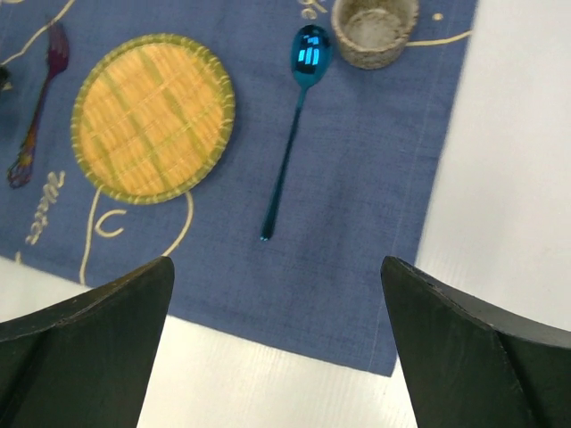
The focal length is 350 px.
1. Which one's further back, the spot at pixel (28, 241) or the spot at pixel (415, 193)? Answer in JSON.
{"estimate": "spot at pixel (28, 241)"}
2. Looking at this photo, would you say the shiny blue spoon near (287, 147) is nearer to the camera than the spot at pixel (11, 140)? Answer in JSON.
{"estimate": true}
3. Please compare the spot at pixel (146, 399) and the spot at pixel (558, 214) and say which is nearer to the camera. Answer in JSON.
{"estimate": "spot at pixel (558, 214)"}
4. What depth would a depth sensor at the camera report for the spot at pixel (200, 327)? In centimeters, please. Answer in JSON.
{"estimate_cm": 34}
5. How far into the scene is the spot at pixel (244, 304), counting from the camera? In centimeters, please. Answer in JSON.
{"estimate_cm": 33}
